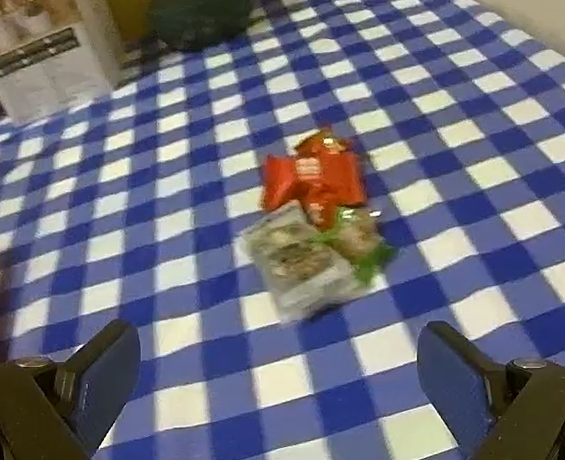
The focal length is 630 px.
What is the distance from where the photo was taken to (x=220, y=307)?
0.379 m

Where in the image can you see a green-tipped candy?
[356, 241]

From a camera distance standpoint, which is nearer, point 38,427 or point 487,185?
point 38,427

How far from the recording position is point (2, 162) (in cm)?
62.9

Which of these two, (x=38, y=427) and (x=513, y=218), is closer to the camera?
(x=38, y=427)

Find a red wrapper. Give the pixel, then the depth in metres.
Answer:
(310, 177), 0.418 metres

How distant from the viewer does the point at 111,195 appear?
514 mm

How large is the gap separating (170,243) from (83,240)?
0.080 metres

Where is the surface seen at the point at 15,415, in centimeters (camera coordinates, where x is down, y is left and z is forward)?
(2.5, 3.5, 7.8)

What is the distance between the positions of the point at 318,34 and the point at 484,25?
18.1 cm

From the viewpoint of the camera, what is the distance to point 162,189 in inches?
19.75

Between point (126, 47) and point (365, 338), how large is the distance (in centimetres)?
60.2

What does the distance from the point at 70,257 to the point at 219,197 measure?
12.2 cm

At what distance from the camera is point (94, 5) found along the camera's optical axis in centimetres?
69.0

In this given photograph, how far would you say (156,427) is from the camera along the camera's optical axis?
1.042 ft

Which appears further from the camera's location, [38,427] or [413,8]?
[413,8]

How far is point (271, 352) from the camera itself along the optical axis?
0.341 m

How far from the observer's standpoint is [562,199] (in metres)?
0.368

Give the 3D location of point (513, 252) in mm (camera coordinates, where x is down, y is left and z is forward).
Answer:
(14, -131, 346)
